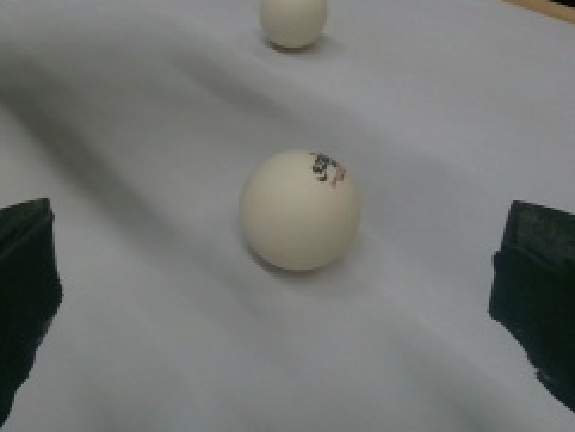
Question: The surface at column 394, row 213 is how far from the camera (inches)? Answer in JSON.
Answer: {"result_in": 8.3}

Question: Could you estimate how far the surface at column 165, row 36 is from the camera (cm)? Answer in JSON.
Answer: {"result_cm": 31.2}

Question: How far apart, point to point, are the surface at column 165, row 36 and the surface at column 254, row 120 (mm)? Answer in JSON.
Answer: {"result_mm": 107}

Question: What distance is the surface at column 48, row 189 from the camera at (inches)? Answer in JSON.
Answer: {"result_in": 7.9}

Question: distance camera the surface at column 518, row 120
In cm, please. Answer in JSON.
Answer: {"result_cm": 27.4}

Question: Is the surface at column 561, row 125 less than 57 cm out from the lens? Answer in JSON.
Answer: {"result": true}

